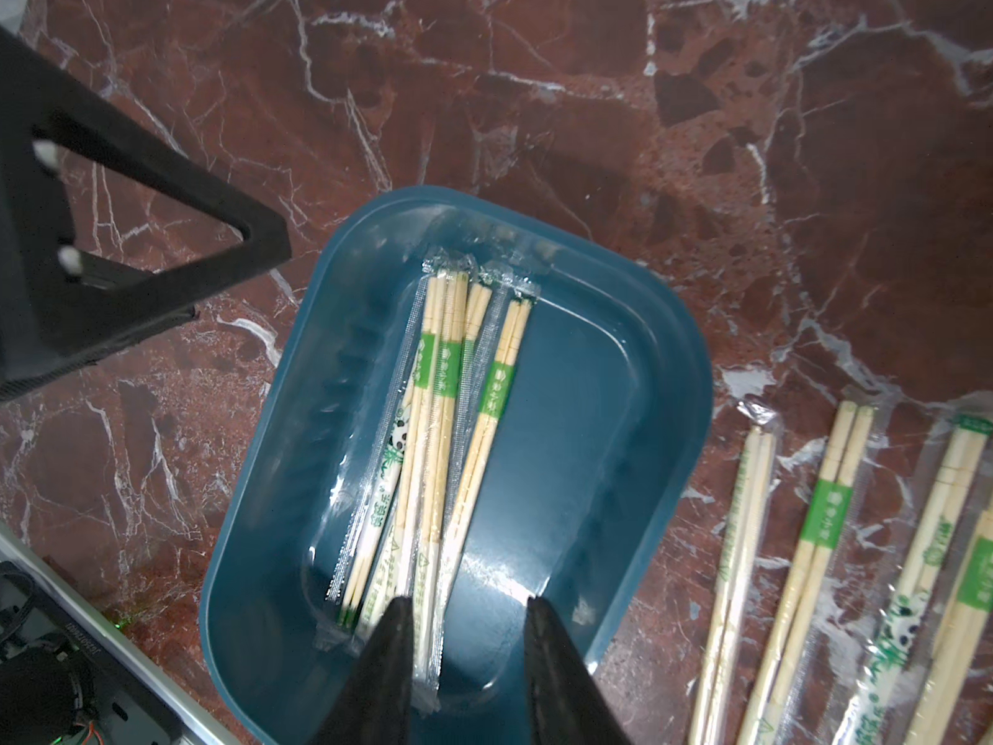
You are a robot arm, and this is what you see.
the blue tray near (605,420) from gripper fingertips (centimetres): 14
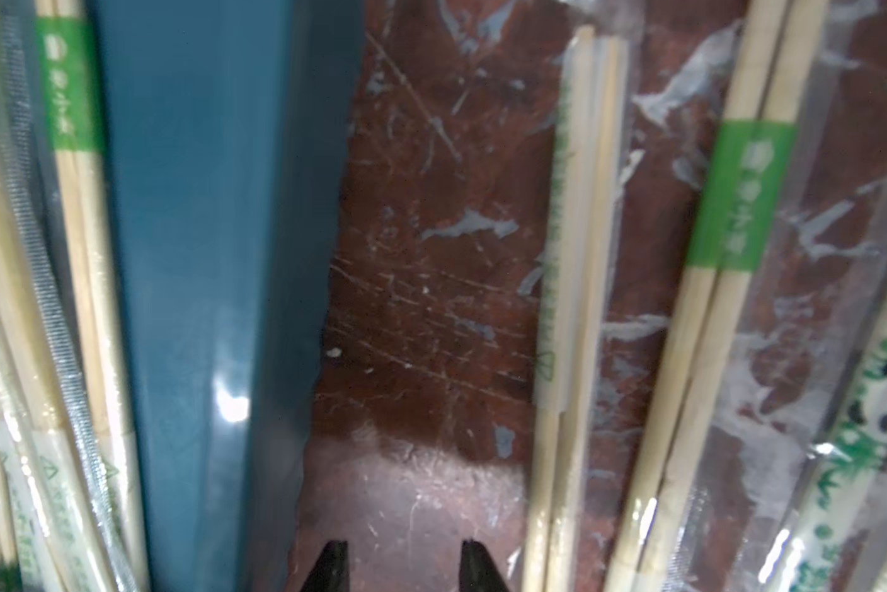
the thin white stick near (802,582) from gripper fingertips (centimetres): 10
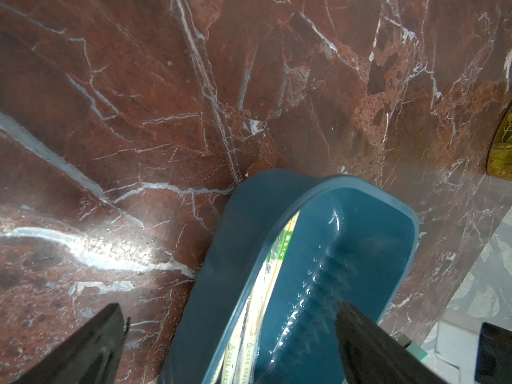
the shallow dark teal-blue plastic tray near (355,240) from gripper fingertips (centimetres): 17
